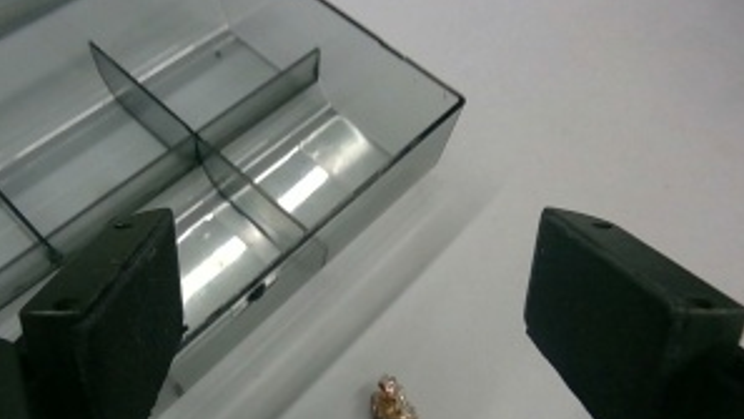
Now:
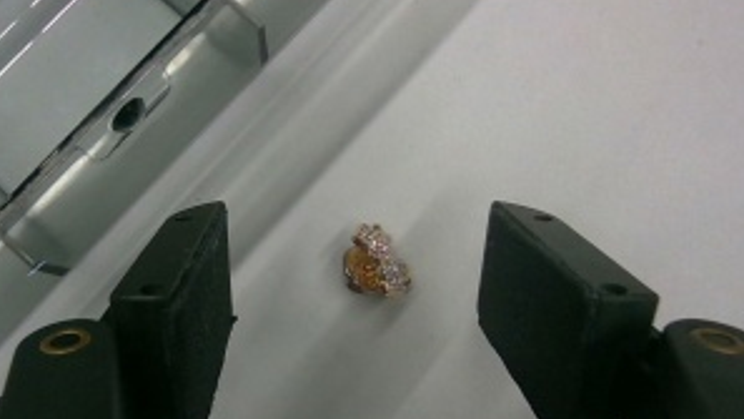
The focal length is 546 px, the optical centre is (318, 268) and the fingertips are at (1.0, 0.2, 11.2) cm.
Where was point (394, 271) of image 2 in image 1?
[407, 408]
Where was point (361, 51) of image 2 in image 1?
[382, 264]
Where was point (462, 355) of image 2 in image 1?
out of view
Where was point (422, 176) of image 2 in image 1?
[424, 347]
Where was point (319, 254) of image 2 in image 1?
[351, 397]
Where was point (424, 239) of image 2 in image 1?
[426, 393]
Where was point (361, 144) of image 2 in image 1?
[382, 324]
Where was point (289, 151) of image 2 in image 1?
[332, 326]
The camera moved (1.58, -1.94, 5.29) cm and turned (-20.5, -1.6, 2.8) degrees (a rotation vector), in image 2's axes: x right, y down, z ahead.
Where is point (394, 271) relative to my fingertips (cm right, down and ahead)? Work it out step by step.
Match in image 1: (407, 408)
Lens distortion: small
With the camera's turn undone = (407, 408) rotated by (20.5, 1.6, -2.8) degrees = (422, 205)
Parallax in y = 205 − 271 = -66 px
Pixels from centre = 205 − 268 = -63 px
Depth = (focal length × move down − pixels from centre × move ahead) / parallax = (546 × (-1.94) − (-63) × 5.29) / (-66) = (-1059.24 − (-333.27)) / (-66) = -725.97 / (-66) = 11.0 cm
Right of the camera = (x − centre x) × depth / focal length = (394 − 318) × 11.0 / 546 = 1.5 cm
Down from the camera = (y − centre y) × depth / focal length = (271 − 268) × 11.0 / 546 = 0.1 cm
Offset = (right, down, depth) − fingertips = (1.5, 0.1, 11.0) − (1.0, 0.2, 11.2) = (0.5, -0.1, -0.2) cm
Between the fingers? yes
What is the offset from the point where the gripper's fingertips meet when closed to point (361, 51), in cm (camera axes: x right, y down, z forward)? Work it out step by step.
Match in image 1: (382, 264)
Lens distortion: small
With the camera's turn undone = (382, 264) rotated by (20.5, 1.6, -2.8) degrees = (397, 55)
Parallax in x = 397 − 361 = 36 px
Pixels from centre = 397 − 318 = 79 px
Depth = (focal length × move right − pixels from centre × move ahead) / parallax = (546 × 1.58 − 79 × 5.29) / 36 = (862.68 − 417.91) / 36 = 444.77 / 36 = 12.4 cm
Right of the camera = (x − centre x) × depth / focal length = (361 − 318) × 12.4 / 546 = 1.0 cm
Down from the camera = (y − centre y) × depth / focal length = (51 − 268) × 12.4 / 546 = -4.9 cm
Offset = (right, down, depth) − fingertips = (1.0, -4.9, 12.4) − (1.0, 0.2, 11.2) = (0.0, -5.1, 1.2) cm
Between the fingers? no
